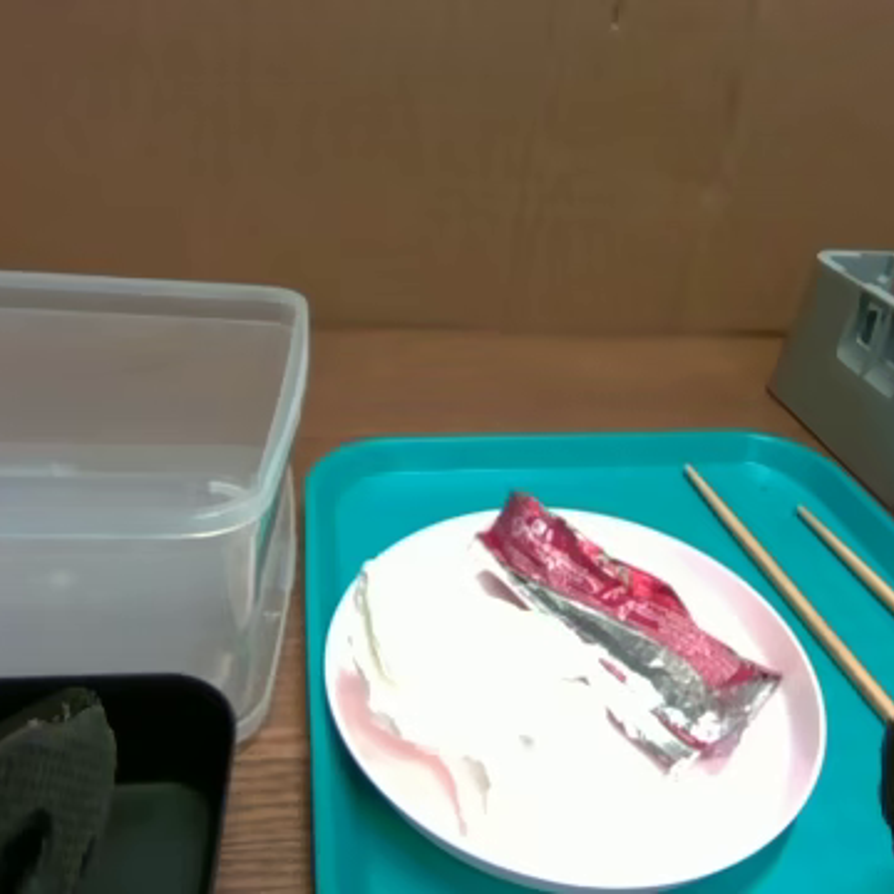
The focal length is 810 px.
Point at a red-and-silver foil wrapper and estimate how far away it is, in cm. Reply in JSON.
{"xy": [694, 686], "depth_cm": 28.7}
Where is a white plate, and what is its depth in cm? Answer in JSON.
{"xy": [617, 830], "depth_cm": 26.2}
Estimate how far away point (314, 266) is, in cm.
57.5
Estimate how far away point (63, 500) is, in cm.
37.4
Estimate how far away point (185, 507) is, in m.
0.381
